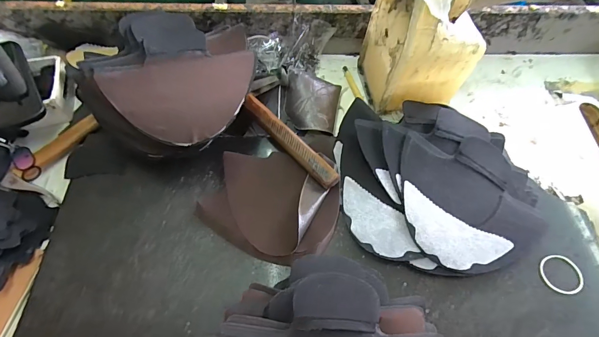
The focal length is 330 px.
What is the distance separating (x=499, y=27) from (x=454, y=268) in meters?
0.39

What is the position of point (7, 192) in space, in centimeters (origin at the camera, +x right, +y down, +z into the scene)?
(-35.8, 3.0, 40.2)

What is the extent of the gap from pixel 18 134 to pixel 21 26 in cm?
18.4

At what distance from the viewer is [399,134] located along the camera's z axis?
413 mm

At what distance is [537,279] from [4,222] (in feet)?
1.97

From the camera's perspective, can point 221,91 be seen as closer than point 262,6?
Yes

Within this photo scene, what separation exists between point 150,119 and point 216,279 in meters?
0.20

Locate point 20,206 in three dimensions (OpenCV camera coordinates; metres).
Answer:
(-0.332, 0.045, 0.390)

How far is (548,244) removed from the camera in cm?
38.7

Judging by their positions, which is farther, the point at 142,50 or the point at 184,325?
the point at 142,50

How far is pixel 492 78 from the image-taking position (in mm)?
534

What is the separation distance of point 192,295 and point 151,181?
154mm

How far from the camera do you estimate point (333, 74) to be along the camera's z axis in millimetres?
539

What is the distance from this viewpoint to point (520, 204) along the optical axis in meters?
0.40

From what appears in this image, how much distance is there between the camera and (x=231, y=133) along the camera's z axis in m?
0.47

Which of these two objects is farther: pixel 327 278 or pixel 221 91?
pixel 221 91

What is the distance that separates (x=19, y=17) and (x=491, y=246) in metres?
0.72

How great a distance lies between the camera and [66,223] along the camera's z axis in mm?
397

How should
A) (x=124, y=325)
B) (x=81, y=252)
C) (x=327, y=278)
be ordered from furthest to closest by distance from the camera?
(x=81, y=252)
(x=124, y=325)
(x=327, y=278)

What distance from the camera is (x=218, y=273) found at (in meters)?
0.37

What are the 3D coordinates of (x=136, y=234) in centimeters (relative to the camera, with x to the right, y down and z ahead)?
(-19.4, 7.9, 38.9)

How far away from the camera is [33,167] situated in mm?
426

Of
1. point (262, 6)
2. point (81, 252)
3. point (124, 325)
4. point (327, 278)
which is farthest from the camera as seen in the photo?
point (262, 6)
